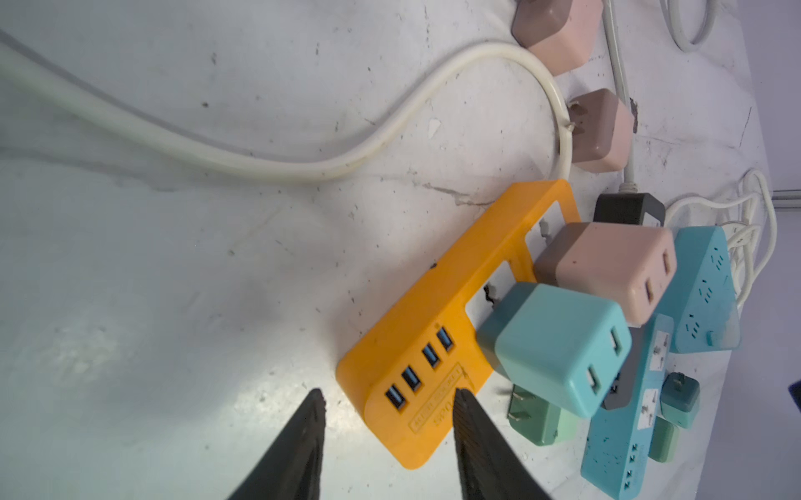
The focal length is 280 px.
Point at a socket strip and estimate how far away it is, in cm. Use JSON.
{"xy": [415, 358], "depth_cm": 11.8}
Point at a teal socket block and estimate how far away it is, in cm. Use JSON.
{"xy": [555, 336], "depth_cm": 10.9}
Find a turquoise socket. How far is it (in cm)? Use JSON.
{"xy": [699, 304], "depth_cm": 29.5}
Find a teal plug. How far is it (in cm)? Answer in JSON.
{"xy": [680, 398], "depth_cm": 33.9}
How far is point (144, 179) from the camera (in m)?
0.095
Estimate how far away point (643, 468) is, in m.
0.261
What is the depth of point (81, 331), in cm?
9.0
